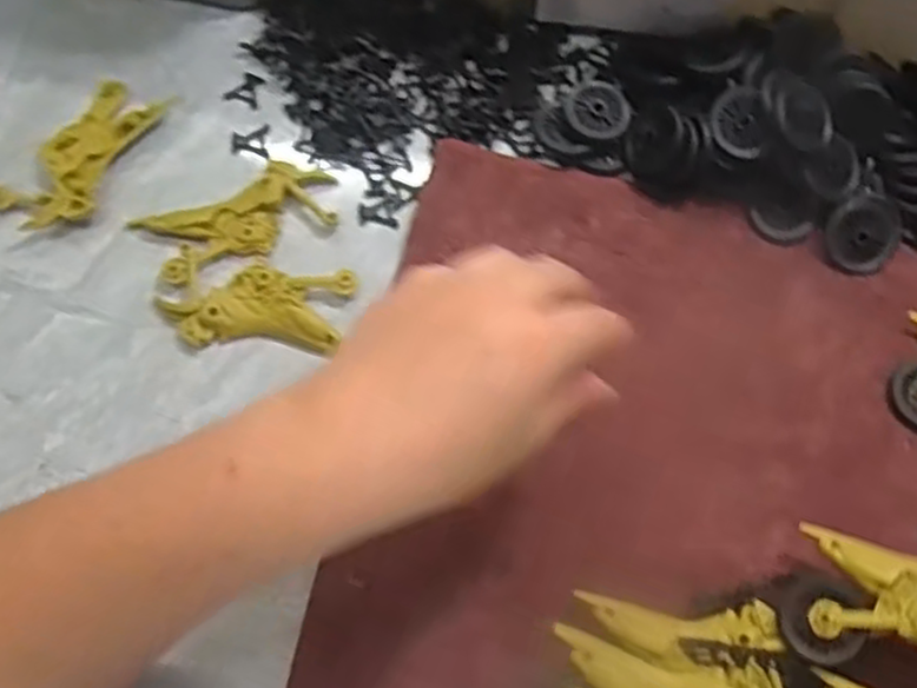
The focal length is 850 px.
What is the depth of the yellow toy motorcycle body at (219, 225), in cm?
44.8
